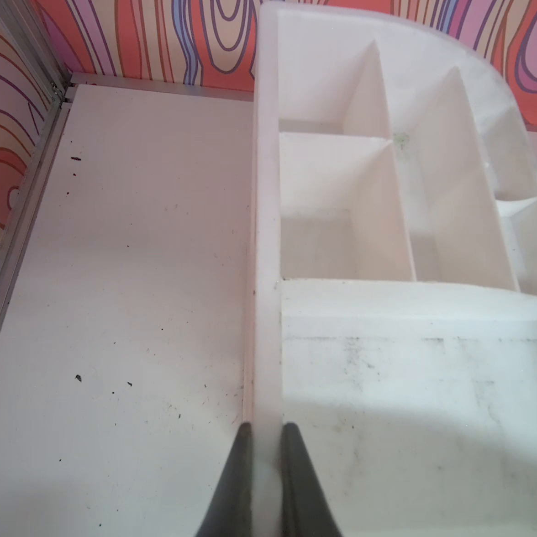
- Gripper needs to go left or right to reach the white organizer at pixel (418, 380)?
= right
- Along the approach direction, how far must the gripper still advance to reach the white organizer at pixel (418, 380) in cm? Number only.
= 5.2
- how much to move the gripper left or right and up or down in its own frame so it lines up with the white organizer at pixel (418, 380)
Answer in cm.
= right: 7.7; down: 2.8
